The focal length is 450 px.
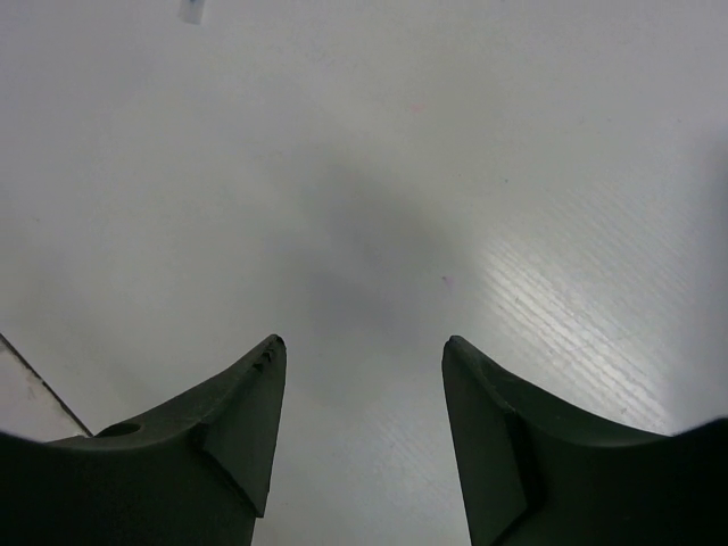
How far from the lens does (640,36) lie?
0.833 feet

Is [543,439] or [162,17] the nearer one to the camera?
[543,439]

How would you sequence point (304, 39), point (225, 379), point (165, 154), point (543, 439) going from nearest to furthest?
point (543, 439), point (225, 379), point (304, 39), point (165, 154)

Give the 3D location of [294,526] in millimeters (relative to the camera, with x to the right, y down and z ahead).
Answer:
(-52, 171, 303)

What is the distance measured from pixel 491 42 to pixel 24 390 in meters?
0.413

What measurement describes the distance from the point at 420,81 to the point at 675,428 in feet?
0.840

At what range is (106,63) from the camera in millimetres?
320

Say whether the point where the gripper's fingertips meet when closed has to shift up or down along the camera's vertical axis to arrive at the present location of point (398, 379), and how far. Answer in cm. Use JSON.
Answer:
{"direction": "down", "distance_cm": 4.3}

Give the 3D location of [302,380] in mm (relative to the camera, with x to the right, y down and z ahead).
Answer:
(-45, 70, 299)

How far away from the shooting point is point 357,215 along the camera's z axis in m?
0.288

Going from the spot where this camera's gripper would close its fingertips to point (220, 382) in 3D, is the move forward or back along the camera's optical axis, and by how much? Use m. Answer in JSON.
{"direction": "back", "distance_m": 0.047}

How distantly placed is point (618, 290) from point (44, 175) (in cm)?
40.6

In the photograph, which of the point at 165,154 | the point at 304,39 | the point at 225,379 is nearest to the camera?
the point at 225,379

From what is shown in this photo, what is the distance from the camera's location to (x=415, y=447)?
0.936ft

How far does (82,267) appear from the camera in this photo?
329 millimetres

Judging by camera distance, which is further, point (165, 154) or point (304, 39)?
point (165, 154)

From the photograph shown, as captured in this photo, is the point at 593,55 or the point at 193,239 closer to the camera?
the point at 593,55

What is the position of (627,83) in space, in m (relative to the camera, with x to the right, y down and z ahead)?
(0.149, -0.111, 0.256)

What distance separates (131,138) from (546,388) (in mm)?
328

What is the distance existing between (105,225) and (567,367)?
33.0 cm

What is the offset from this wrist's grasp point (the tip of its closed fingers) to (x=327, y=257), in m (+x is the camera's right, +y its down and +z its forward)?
(-0.026, -0.035, 0.144)

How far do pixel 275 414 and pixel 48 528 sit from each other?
3.41 inches

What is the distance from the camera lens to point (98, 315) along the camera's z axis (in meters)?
0.328

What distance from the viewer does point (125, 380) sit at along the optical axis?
0.325 meters

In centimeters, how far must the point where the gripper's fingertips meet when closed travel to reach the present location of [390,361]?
14.2

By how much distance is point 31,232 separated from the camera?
0.337 meters

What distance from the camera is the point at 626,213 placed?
258mm
